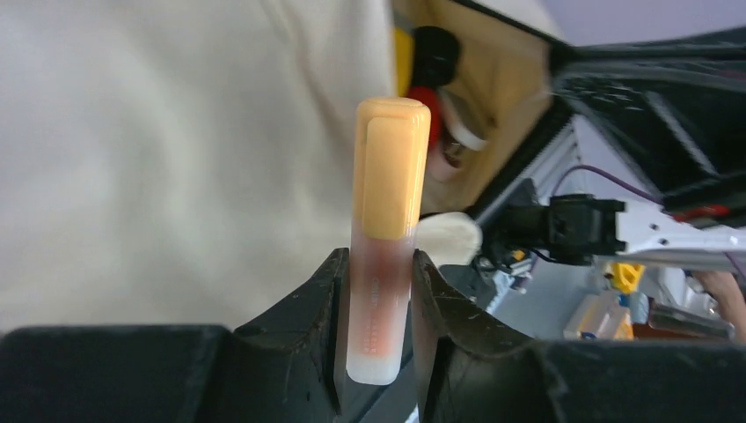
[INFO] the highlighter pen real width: 22 mm
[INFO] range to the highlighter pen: 117 mm
